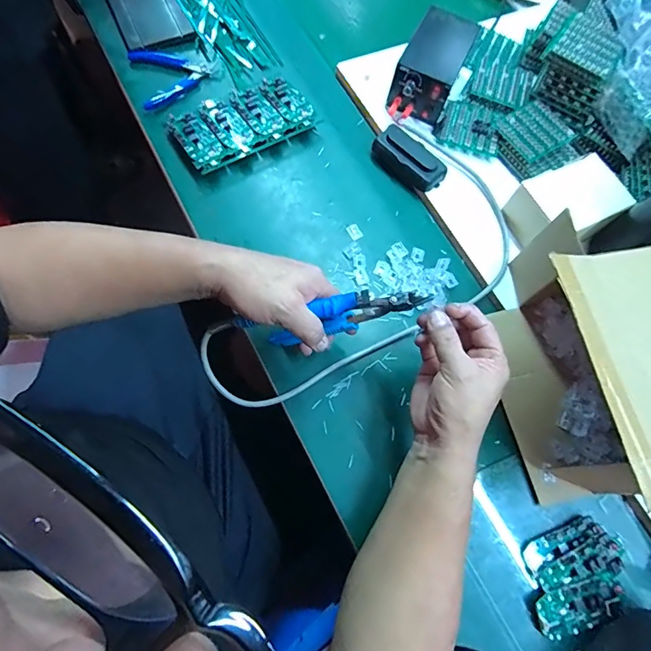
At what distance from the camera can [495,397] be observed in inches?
14.88

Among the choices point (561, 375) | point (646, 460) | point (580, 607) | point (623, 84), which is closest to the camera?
point (646, 460)

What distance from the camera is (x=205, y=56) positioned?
25.23 inches

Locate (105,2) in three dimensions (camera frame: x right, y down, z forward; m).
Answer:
(-0.347, -0.510, 0.664)

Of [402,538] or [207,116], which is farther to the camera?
[207,116]

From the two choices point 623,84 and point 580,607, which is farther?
point 623,84

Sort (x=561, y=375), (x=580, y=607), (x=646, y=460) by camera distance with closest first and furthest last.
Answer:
(x=646, y=460) < (x=580, y=607) < (x=561, y=375)

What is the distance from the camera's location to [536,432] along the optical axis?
485 mm

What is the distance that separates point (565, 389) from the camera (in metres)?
0.493

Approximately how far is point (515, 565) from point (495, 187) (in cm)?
47.6

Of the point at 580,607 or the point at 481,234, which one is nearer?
the point at 580,607

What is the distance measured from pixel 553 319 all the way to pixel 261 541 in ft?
1.540

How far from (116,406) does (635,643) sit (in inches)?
25.15

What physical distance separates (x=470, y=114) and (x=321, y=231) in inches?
11.48

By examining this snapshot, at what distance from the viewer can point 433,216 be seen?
0.588 m

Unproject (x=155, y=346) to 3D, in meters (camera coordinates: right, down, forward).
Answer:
(-0.247, 0.030, 0.611)

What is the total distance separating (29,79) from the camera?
65.5cm

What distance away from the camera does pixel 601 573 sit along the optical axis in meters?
0.430

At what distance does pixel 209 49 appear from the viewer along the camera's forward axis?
0.647 m

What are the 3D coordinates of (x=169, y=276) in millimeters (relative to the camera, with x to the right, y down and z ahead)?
(-138, -43, 370)

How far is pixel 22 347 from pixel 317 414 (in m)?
0.567

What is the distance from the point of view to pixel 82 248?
356 mm

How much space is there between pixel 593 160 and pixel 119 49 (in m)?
0.680
